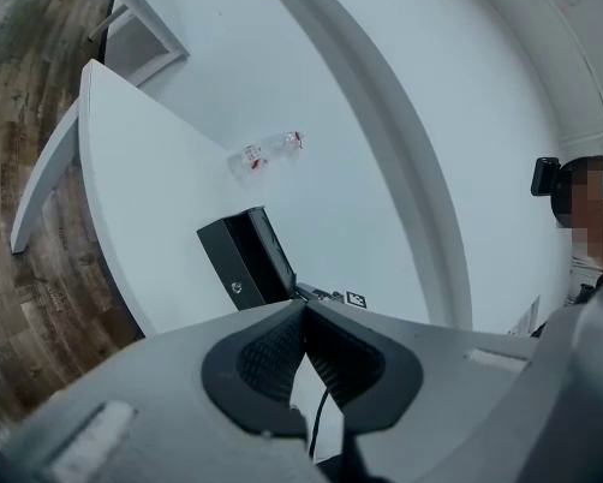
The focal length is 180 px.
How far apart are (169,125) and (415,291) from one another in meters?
1.091

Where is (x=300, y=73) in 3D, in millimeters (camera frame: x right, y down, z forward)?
(-1, -692, 565)

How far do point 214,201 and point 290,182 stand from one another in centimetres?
34.5

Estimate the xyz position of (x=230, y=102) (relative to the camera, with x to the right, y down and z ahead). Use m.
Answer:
(-0.296, -0.558, 0.579)

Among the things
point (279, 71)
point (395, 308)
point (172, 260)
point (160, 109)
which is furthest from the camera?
point (395, 308)

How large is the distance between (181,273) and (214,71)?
34.20 inches

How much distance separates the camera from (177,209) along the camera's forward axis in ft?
0.818

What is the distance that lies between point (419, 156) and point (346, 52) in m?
0.582

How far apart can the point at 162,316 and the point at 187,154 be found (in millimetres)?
330

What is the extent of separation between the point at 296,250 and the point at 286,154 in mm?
381

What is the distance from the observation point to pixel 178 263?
0.715 feet

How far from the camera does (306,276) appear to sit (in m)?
0.751

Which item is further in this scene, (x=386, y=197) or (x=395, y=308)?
(x=395, y=308)

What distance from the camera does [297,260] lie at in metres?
0.735

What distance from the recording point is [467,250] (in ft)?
1.946

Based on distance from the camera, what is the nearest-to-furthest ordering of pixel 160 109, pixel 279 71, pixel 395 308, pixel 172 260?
pixel 172 260 < pixel 160 109 < pixel 279 71 < pixel 395 308

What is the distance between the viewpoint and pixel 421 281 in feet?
2.607

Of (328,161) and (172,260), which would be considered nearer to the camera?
(172,260)

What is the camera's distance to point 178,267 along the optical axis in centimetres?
21.5

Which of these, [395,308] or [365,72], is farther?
[395,308]

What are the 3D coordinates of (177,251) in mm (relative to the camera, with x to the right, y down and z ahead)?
(-171, 18, 223)

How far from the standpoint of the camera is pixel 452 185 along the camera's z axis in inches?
21.14

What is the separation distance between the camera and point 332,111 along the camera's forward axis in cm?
60.9
